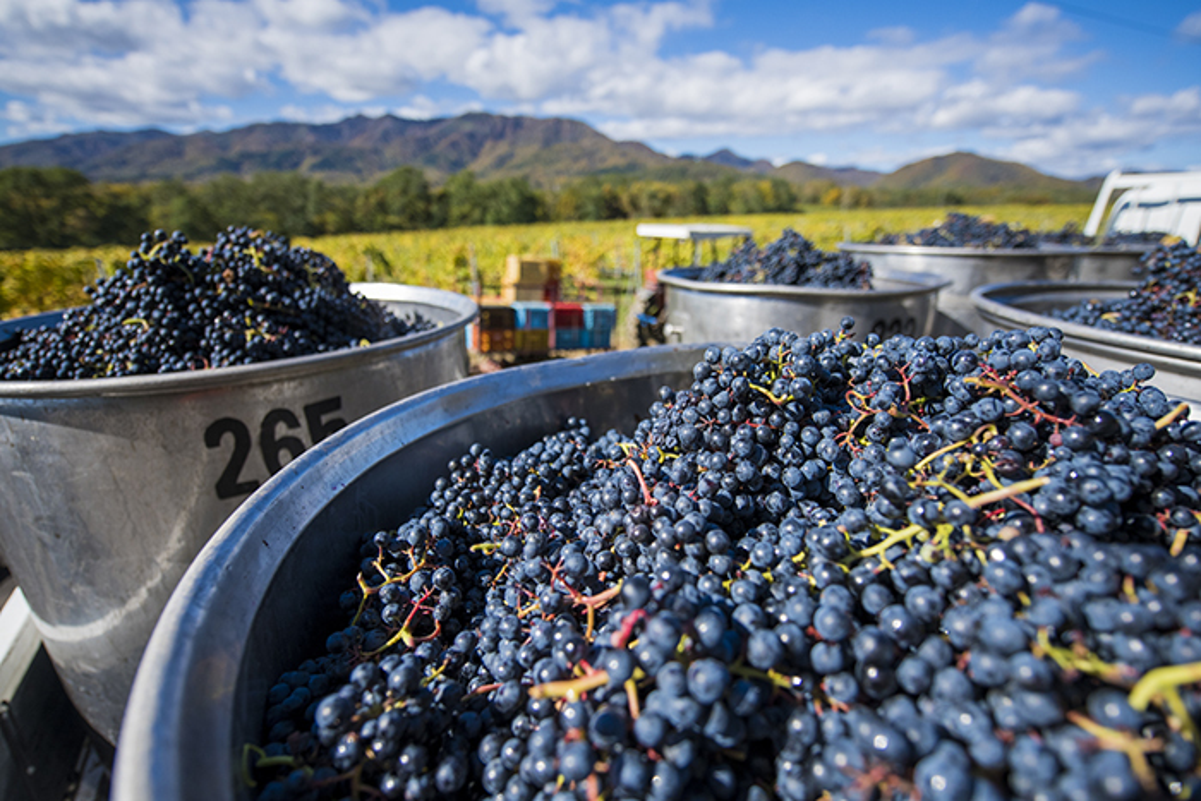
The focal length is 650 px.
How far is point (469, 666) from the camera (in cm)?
87.1
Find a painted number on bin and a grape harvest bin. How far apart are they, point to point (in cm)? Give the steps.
Painted number on bin: pixel (270, 441), depth ≈ 128.6 cm
Grape harvest bin: pixel (793, 306), depth ≈ 188.6 cm
Difference across the image ≈ 127.0 cm
Depth difference = 188.6 - 128.6 = 60.0 cm
Total distance = sqrt(difference across the image^2 + depth difference^2) = sqrt(127.0^2 + 60.0^2) = 140.5 cm
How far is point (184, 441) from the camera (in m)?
1.214
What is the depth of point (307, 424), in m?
1.315
